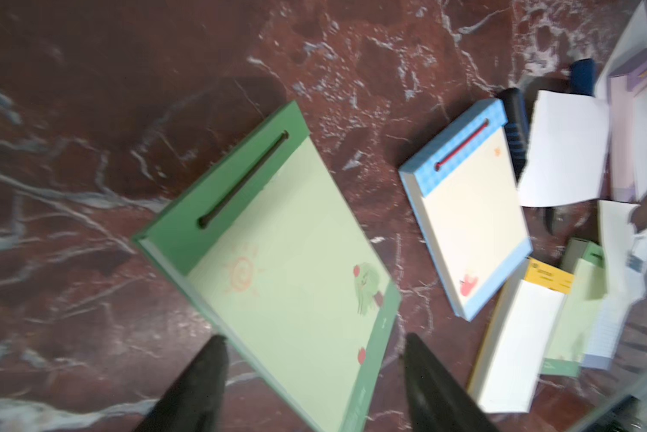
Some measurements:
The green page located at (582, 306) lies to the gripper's right.
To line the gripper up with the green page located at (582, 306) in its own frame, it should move 31 centimeters to the right and 18 centimeters down.
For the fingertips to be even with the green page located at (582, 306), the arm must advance 17 centimeters.
